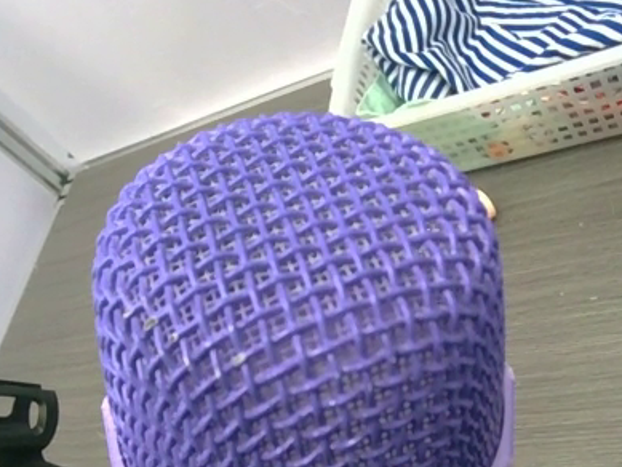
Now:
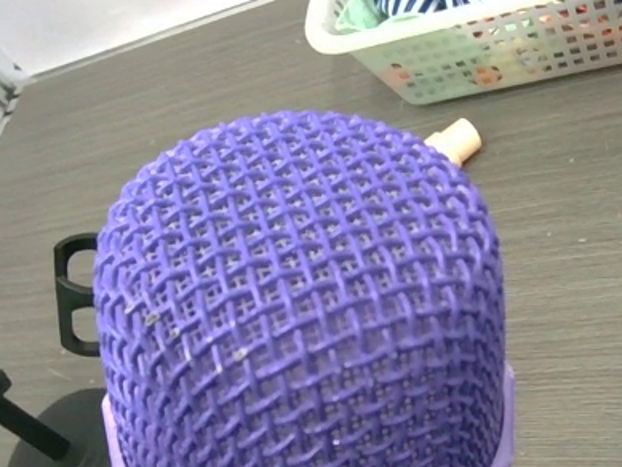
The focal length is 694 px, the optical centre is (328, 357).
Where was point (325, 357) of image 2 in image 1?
moved
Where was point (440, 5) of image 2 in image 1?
[451, 90]
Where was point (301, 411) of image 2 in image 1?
moved
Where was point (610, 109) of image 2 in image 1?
[614, 176]
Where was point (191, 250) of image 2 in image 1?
moved
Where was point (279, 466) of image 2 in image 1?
moved
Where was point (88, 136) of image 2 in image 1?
hidden
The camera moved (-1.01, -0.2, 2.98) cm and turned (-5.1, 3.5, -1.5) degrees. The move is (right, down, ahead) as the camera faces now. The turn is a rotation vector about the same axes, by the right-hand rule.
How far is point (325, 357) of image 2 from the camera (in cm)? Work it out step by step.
In image 1: it moved, so can't triangulate
Depth by eye ≈ 6.9 cm
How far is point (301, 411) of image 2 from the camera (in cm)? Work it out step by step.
In image 1: it moved, so can't triangulate
Depth by eye ≈ 7.0 cm
